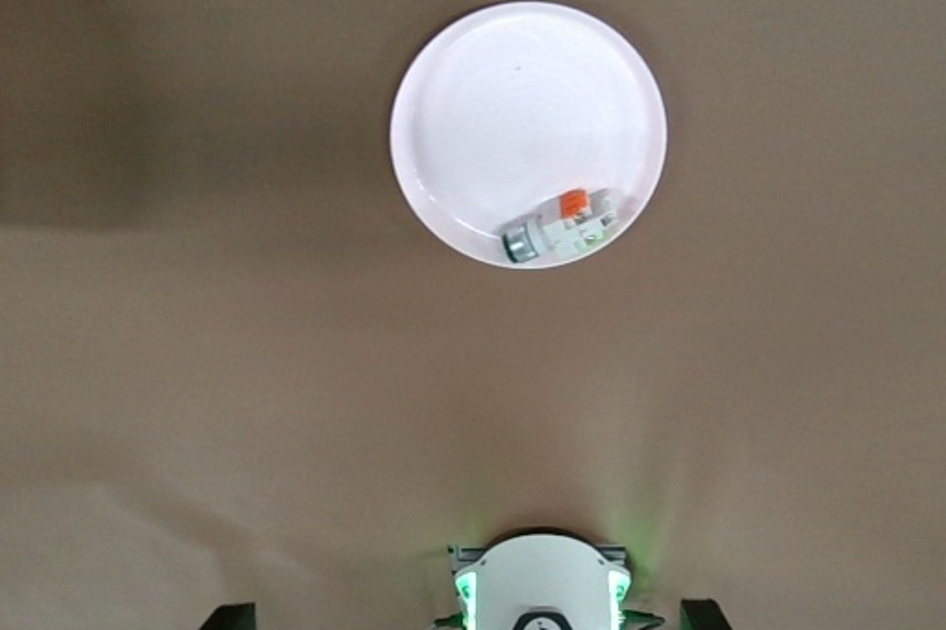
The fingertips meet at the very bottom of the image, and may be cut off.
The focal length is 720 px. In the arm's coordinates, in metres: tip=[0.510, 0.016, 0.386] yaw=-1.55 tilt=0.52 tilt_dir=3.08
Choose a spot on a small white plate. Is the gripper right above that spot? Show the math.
Small white plate: at (526, 104)
Spot straight below the gripper: (518, 97)
Gap right in the picture ≈ 0.006 m
Gap up in the picture ≈ -0.005 m
Picture right, in the arm's axes = (cos(yaw), sin(yaw)) = (cos(-1.55), sin(-1.55)) = (0.021, -1.000)
Picture up, in the arm's axes = (-sin(yaw), cos(yaw)) = (1.000, 0.021)
Move = gap right × picture right + gap up × picture up = 0.006 × (0.021, -1.000) + (-0.005) × (1.000, 0.021) = (-0.005, -0.006) m
Goal = tip + move = (0.510, 0.016) + (-0.005, -0.006) = (0.505, 0.010) m
Length of the move = √((-0.005)² + (-0.006)²) = 0.008 m
Lined up (within 0.02 m)? 0.008 < 0.02, so yes
